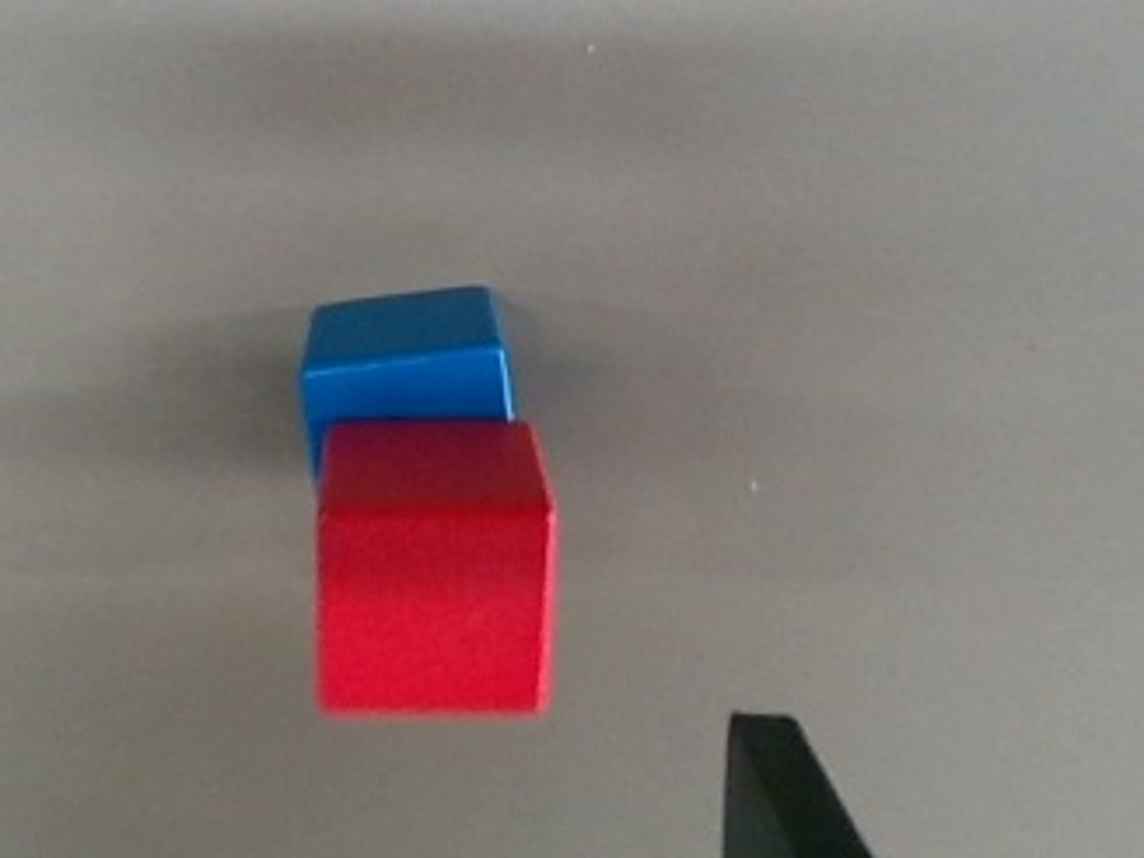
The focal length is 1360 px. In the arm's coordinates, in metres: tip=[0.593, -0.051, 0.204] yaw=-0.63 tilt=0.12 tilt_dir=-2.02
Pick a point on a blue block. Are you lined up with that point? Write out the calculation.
Blue block: at (393, 355)
Going straight down, the gripper lands at: (362, 319)
Error right in the image ≈ 0.007 m
Error up in the image ≈ -0.003 m
Image right, in the arm's axes = (cos(yaw), sin(yaw)) = (cos(-0.63), sin(-0.63)) = (0.808, -0.589)
Image up, in the arm's axes = (-sin(yaw), cos(yaw)) = (0.589, 0.808)
Move = error right · image right + error up · image up = 0.007 · (0.808, -0.589) + (-0.003) · (0.589, 0.808) = (0.004, -0.007) m
Target = tip + move = (0.593, -0.051) + (0.004, -0.007) = (0.597, -0.058) m
Length of the move = √(0.004² + (-0.007)²) = 0.008 m
Lined up (within 0.02 m)? 0.008 < 0.02, so yes
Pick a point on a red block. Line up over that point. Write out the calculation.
Red block: at (439, 523)
Going straight down, the gripper lands at: (362, 319)
Error right in the image ≈ 0.016 m
Error up in the image ≈ -0.023 m
Image right, in the arm's axes = (cos(yaw), sin(yaw)) = (cos(-0.63), sin(-0.63)) = (0.808, -0.589)
Image up, in the arm's axes = (-sin(yaw), cos(yaw)) = (0.589, 0.808)
Move = error right · image right + error up · image up = 0.016 · (0.808, -0.589) + (-0.023) · (0.589, 0.808) = (-0.001, -0.028) m
Target = tip + move = (0.593, -0.051) + (-0.001, -0.028) = (0.592, -0.079) m
Length of the move = √((-0.001)² + (-0.028)²) = 0.028 m
Lined up before moving (within 0.02 m)? 0.028 ≥ 0.02, so no
